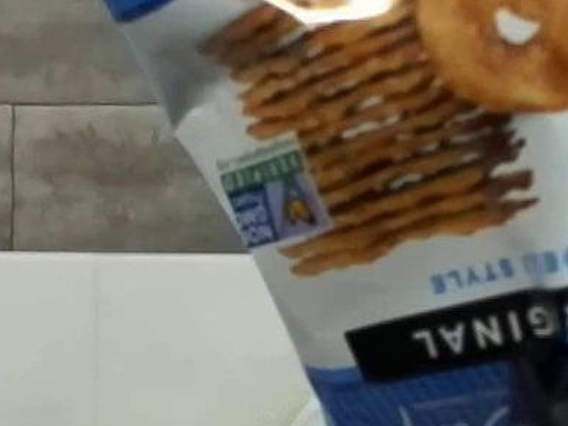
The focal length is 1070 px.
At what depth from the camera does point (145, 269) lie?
398 millimetres

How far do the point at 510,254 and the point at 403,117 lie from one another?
0.97 inches

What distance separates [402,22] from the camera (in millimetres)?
143

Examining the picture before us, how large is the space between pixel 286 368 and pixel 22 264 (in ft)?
0.343

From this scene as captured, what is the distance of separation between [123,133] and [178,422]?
0.938 meters

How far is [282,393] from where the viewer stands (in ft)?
1.269

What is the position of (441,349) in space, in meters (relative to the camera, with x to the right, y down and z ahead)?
(0.023, 0.020, 0.156)

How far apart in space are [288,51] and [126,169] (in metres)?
1.166

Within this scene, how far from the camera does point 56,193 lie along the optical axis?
130.5 cm

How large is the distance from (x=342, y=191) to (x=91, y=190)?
3.850ft

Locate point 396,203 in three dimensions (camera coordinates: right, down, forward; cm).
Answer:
(1.6, -0.1, 15.0)

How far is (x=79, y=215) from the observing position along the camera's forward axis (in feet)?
4.264

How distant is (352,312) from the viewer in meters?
0.158

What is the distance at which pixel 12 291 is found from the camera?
0.402m

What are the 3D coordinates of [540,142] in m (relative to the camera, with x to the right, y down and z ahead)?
(0.035, -0.009, 0.143)

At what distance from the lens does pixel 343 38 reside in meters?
0.144

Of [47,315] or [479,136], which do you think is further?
[47,315]

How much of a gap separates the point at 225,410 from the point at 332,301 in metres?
0.239

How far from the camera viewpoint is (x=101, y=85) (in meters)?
1.309
